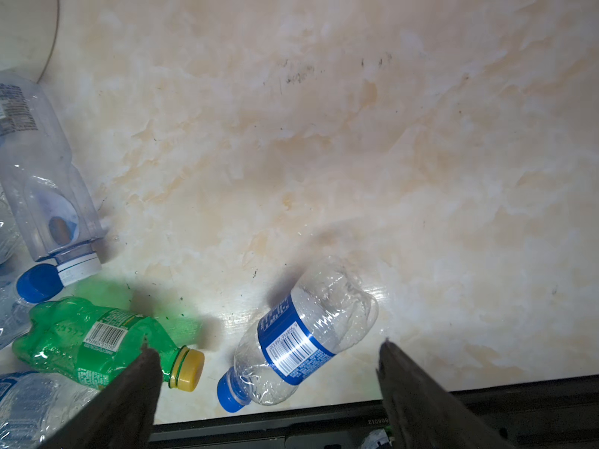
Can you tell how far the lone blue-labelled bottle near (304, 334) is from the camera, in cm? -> about 19.0 centimeters
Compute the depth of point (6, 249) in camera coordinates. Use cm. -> about 22.1 centimeters
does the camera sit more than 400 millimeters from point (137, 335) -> nope
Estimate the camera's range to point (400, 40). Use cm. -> about 22.0 centimeters
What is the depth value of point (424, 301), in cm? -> about 24.4 centimeters
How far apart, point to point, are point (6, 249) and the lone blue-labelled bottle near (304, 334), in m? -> about 0.303 meters
